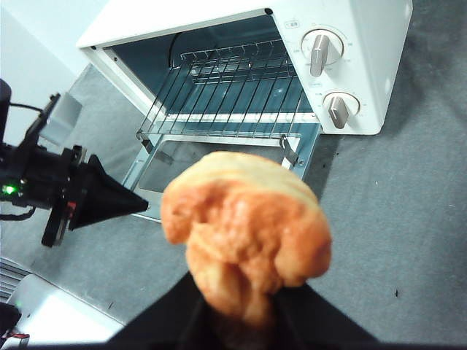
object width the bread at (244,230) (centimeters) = 4.3
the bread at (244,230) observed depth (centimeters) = 7.8
